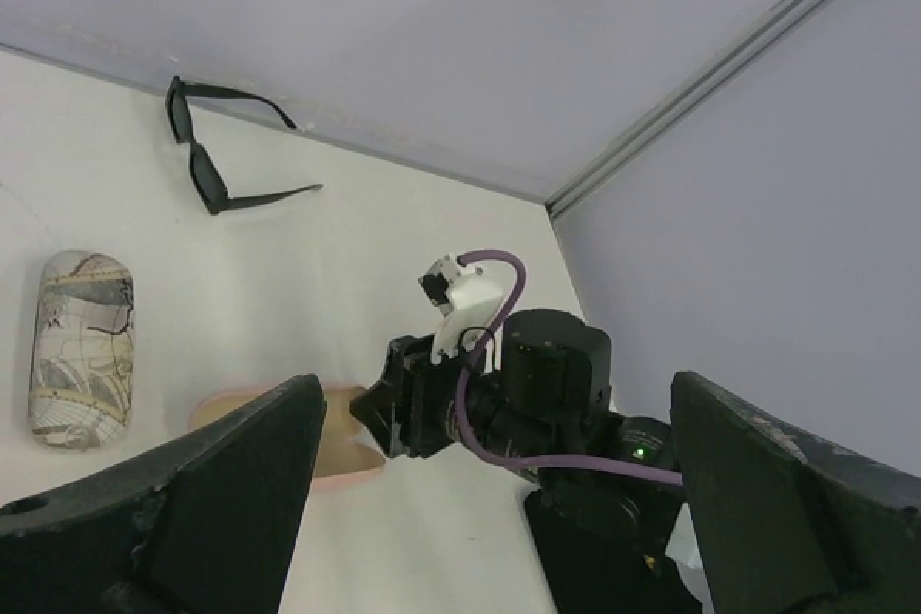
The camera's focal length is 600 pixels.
* **tool tip to the patterned case seen at x=84, y=329 along axis:** 18.8 cm
* **the patterned case seen at x=84, y=329 lateral displacement from the gripper axis:** Left by 30.2 cm
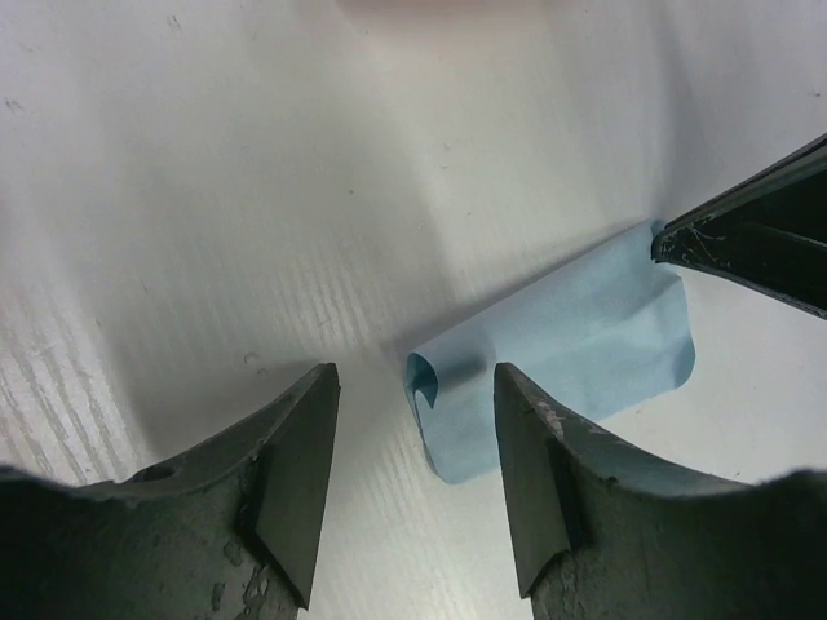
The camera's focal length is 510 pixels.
* **tool tip to the light-blue cloth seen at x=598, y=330 along axis:** 4.0 cm
* **the light-blue cloth lateral displacement from the gripper axis:** Right by 7.3 cm
